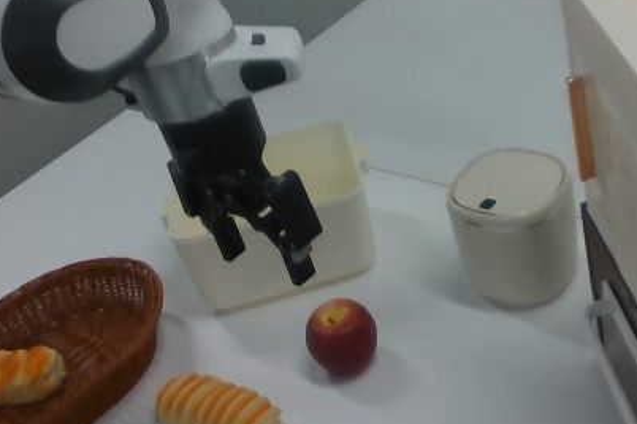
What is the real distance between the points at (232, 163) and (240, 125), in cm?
3.0
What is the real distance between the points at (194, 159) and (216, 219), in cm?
11.4
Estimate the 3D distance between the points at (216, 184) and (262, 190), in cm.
5.0
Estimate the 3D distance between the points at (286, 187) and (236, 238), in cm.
13.8
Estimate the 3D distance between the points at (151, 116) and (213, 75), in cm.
6.2
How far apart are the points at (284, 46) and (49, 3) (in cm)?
17.6
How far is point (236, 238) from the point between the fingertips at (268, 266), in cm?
4.6
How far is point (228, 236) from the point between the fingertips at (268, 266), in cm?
4.8
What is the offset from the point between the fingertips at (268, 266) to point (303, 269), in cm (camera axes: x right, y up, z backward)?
3.3, 0.3, 4.9
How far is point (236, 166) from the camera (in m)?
0.732
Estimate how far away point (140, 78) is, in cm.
69.0
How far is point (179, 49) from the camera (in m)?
0.676
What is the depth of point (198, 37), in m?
0.679
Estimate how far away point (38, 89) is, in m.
0.604
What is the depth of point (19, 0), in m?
0.585
